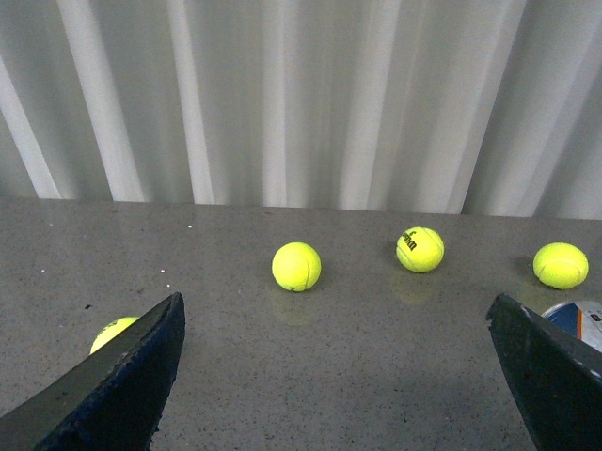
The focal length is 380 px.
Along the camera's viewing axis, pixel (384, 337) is 46 cm out.
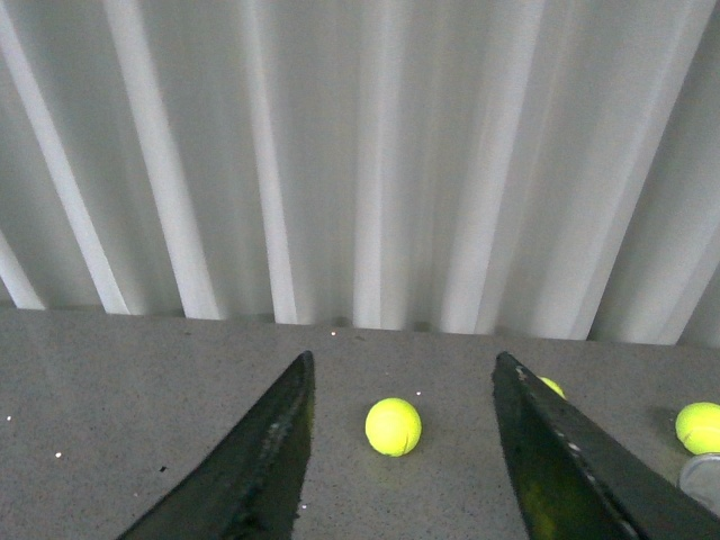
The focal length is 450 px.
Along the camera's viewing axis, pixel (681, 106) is 55 cm out.
